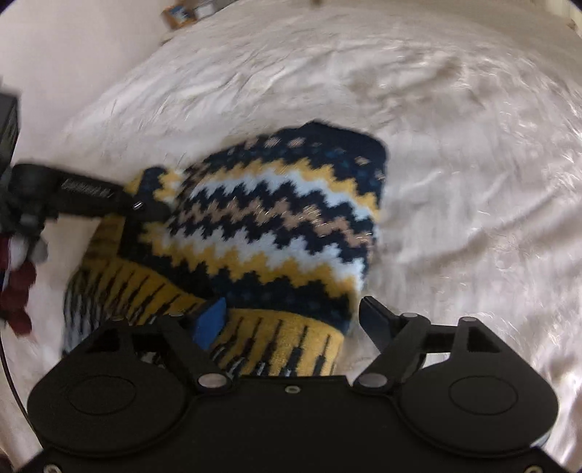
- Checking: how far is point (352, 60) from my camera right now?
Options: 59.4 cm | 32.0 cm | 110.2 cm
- 32.0 cm
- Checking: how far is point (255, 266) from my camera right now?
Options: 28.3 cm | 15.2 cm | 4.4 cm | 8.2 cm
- 15.2 cm
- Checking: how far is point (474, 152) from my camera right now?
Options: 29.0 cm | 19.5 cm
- 19.5 cm
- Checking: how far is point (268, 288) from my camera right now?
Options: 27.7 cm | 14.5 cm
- 14.5 cm
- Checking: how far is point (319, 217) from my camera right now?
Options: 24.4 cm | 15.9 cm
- 15.9 cm
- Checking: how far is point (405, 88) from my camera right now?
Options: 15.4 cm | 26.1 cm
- 26.1 cm
